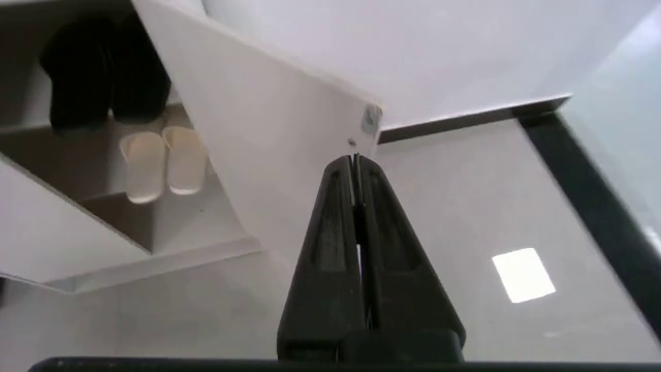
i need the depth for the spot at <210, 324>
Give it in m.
About 1.054 m.
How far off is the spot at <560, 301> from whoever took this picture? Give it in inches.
Depth: 43.0 in.
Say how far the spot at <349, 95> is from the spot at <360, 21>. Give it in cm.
Straight line: 59.5 cm.
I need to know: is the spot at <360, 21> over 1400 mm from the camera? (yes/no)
No
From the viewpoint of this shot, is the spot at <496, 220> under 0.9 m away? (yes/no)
No
